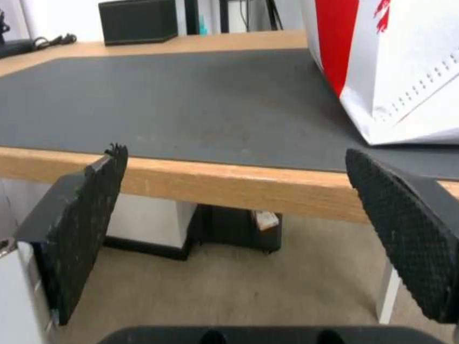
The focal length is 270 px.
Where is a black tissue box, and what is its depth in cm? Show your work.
Position in the image: (142, 20)
Edges: (102, 24), (176, 17)
Apparent size = √((176 − 102)² + (24 − 17)²) = 74 px
Physical size ≈ 22.9 cm
Depth = focal length × physical size ÷ apparent size = 270 × 22.9 ÷ 74 = 83.6 cm
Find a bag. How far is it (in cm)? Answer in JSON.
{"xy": [389, 24], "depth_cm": 20.3}
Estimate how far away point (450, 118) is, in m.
0.21
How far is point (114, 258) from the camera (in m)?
1.30
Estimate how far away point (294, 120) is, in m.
0.30
